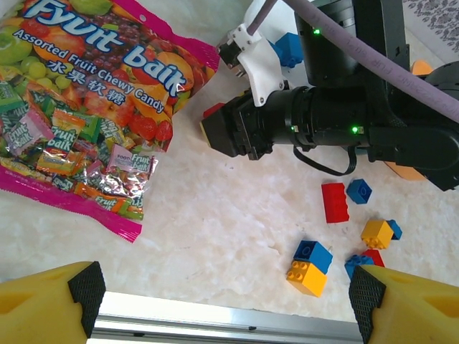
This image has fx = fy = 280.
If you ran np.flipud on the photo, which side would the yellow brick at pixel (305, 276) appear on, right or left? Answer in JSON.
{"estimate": "right"}
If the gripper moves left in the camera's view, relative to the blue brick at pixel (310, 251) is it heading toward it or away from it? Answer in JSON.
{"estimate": "away from it"}
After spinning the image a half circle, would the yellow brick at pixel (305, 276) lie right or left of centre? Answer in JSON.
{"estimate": "left"}
